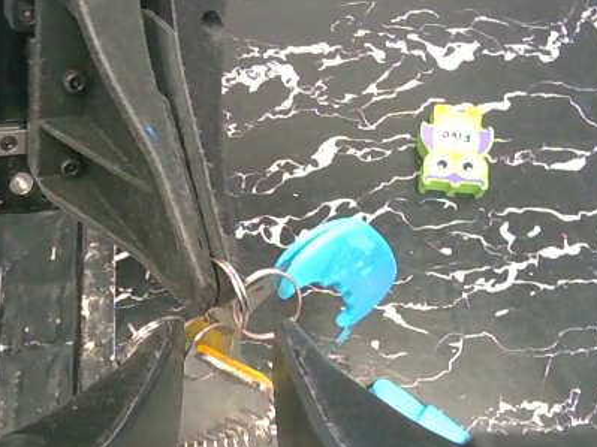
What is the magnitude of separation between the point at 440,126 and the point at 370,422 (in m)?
0.42

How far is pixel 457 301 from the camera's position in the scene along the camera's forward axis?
446 millimetres

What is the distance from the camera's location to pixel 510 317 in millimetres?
442

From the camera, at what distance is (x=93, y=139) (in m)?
0.17

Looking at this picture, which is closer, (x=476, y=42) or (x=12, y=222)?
(x=12, y=222)

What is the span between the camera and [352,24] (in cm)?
52.8

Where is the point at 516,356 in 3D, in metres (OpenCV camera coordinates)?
(0.155, 0.096, 0.433)

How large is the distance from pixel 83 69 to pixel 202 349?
90mm

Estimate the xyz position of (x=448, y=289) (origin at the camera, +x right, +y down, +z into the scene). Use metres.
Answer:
(0.110, 0.050, 0.449)

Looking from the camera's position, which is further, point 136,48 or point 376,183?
point 376,183

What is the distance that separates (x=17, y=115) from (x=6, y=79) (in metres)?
0.01

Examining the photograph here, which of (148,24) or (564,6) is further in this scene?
(564,6)

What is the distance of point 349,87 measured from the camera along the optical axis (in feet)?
1.66

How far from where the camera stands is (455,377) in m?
0.43

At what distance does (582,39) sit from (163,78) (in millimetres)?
464

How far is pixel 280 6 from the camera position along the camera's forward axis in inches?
21.09

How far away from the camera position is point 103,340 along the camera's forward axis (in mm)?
438
